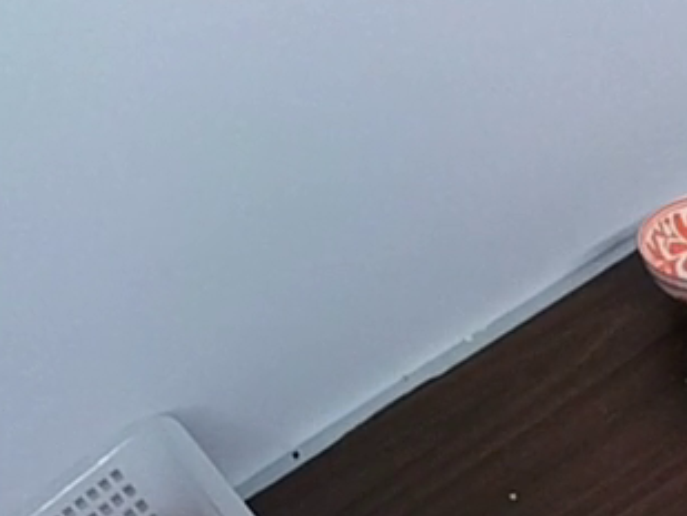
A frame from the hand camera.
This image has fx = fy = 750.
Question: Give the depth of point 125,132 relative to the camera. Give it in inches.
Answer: Roughly 17.4 in.

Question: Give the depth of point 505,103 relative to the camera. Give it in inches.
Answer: Roughly 21.0 in.

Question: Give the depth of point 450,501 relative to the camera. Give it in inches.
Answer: Roughly 17.9 in.

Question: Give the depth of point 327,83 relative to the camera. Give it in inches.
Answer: Roughly 18.9 in.

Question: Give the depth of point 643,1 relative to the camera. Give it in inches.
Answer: Roughly 21.5 in.

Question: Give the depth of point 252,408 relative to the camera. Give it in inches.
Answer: Roughly 21.2 in.

